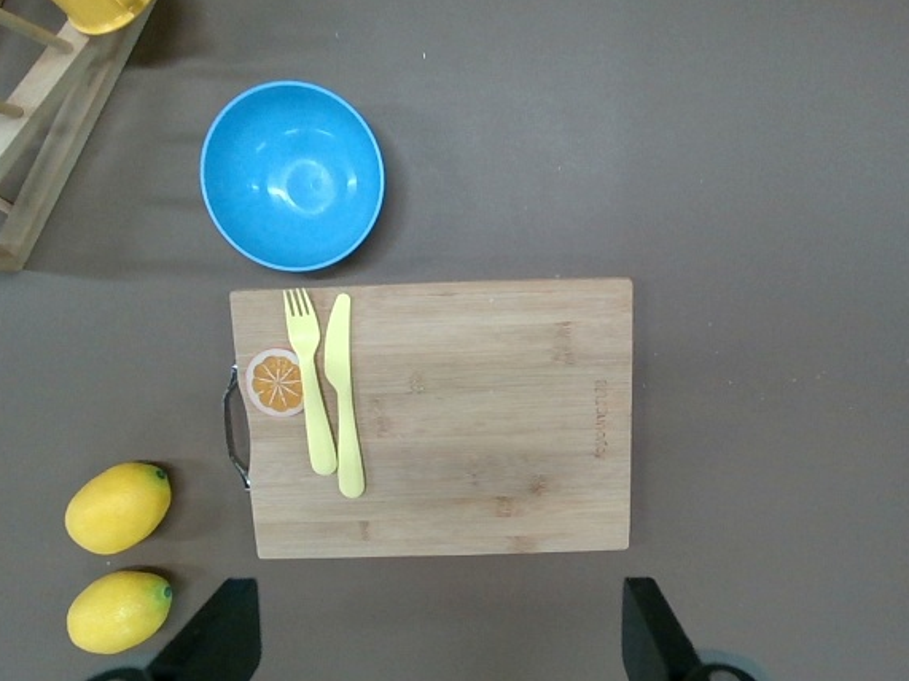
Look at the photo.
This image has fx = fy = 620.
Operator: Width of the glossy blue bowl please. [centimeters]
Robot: 13.4 centimetres or so.
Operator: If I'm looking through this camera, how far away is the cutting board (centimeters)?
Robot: It's about 51.6 centimetres away.
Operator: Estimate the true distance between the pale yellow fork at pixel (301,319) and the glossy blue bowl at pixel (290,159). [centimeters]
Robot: It's about 12.5 centimetres.
